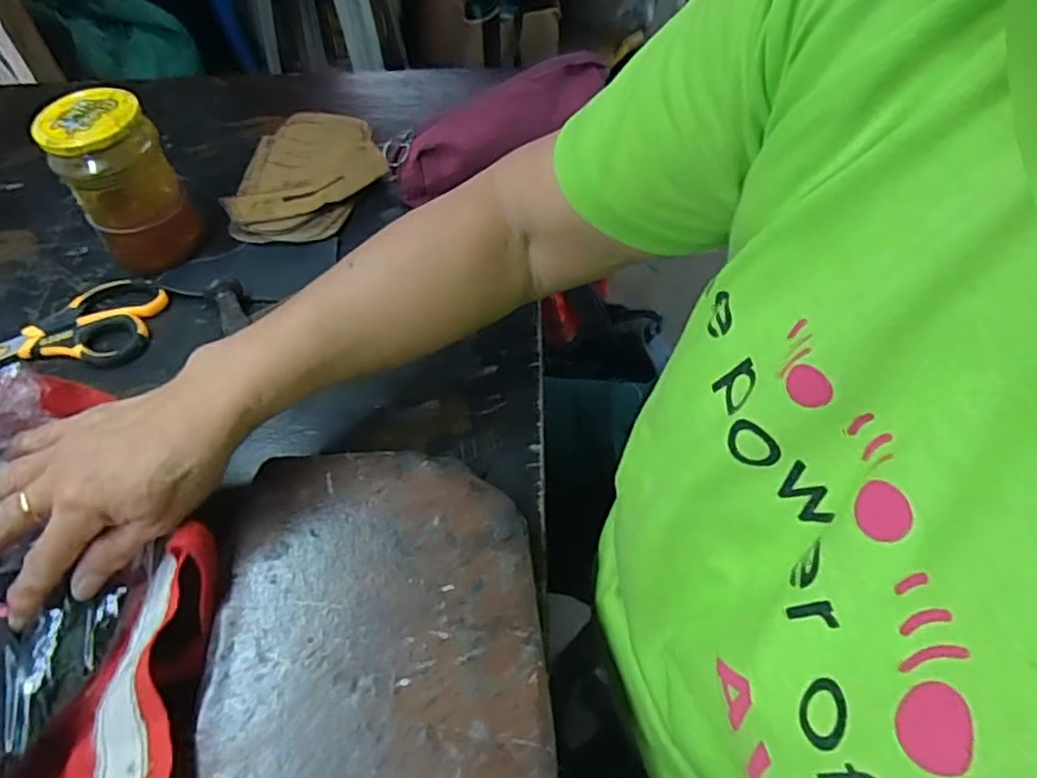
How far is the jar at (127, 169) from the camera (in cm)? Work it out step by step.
Edge pixels: (67, 94), (175, 265)
Actual size ≈ 16.0 cm
Size in the image = sqrt((175 - 67)^2 + (265 - 94)^2) = 202 px
Focal length ≈ 660 px
Depth = focal length * actual size / size in the image = 660 * 16.0 / 202 = 52.3 cm
